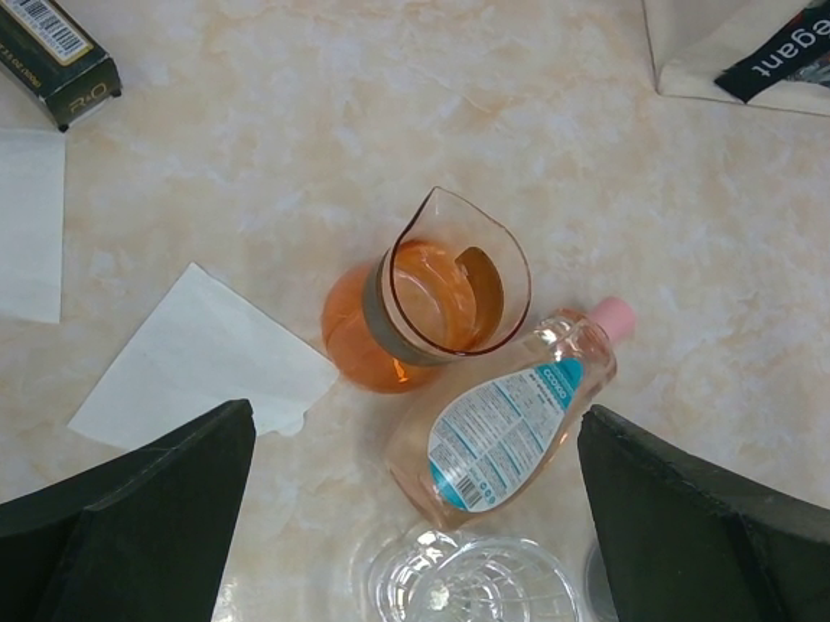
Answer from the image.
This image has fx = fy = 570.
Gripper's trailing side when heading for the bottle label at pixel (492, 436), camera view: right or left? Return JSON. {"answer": "left"}
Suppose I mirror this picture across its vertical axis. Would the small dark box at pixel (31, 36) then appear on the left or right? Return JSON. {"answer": "right"}
